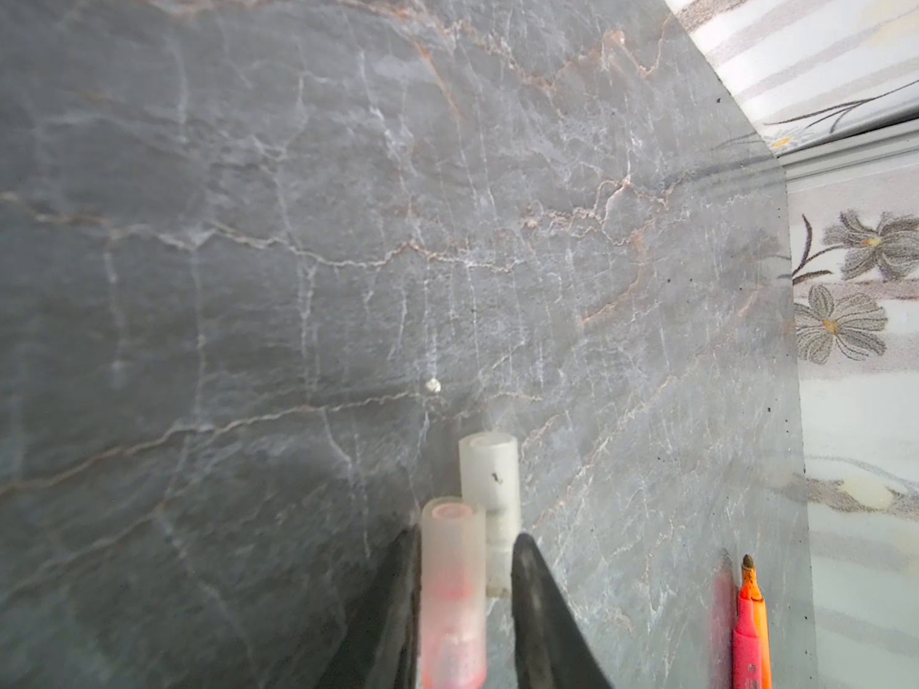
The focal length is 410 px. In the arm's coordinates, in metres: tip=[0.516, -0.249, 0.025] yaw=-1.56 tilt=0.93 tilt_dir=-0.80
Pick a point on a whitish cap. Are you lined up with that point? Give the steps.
Whitish cap: at (489, 481)
Spot straight below the gripper: (458, 553)
Gap right in the picture: about 0.011 m
Gap up in the picture: about 0.013 m
Picture right, in the arm's axes = (cos(yaw), sin(yaw)) = (cos(-1.56), sin(-1.56)) = (0.011, -1.000)
Picture up, in the arm's axes = (-sin(yaw), cos(yaw)) = (1.000, 0.011)
Move = gap right * picture right + gap up * picture up = 0.011 * (0.011, -1.000) + 0.013 * (1.000, 0.011) = (0.013, -0.011) m
Goal = tip + move = (0.516, -0.249) + (0.013, -0.011) = (0.529, -0.260) m
Length of the move = sqrt(0.013^2 + (-0.011)^2) = 0.017 m
Lined up (within 0.02 m)? 0.017 < 0.02, so yes
